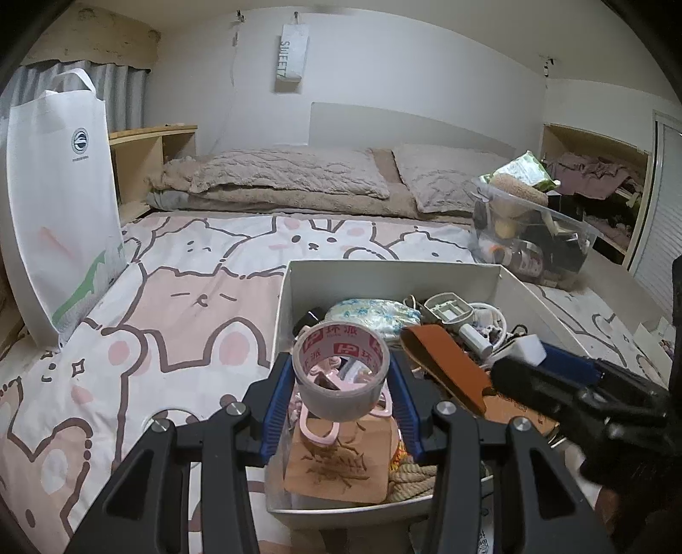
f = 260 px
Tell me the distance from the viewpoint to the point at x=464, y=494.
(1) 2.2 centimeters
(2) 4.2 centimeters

2

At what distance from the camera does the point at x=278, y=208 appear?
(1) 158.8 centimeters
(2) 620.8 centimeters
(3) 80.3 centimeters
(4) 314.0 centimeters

3

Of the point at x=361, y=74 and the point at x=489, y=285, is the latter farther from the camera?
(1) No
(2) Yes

1

